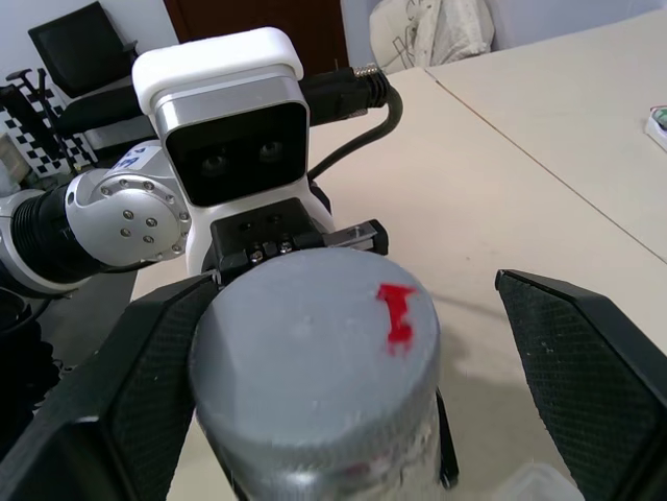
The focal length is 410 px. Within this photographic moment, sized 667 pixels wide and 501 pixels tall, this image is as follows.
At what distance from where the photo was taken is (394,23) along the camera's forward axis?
125.1cm

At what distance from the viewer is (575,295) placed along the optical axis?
75mm

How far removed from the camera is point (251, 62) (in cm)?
11.5

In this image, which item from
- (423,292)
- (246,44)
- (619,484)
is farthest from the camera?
(246,44)

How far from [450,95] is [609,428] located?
1.811ft

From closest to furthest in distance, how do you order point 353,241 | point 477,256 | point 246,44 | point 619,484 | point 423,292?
point 619,484, point 423,292, point 246,44, point 353,241, point 477,256

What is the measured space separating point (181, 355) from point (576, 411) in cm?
7.1

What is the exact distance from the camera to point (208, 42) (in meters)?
0.12

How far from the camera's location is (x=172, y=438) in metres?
0.07

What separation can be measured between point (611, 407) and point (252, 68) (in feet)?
0.37

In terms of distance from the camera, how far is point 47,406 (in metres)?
0.06

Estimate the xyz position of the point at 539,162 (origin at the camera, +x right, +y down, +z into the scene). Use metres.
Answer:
(0.207, -0.085, 0.403)

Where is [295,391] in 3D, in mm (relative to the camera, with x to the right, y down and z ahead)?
(-6, 25, 71)

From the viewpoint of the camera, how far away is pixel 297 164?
14.2 centimetres

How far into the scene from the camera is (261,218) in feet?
0.49

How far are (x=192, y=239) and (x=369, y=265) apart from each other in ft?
0.33

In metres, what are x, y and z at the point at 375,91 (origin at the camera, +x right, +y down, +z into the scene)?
(0.016, -0.056, 0.146)

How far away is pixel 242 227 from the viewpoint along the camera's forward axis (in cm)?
14.7

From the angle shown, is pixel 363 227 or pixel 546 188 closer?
pixel 363 227

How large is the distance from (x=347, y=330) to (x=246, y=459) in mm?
28

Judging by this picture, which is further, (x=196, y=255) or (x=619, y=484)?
(x=196, y=255)

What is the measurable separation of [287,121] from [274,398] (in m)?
0.08

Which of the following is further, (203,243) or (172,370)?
(203,243)
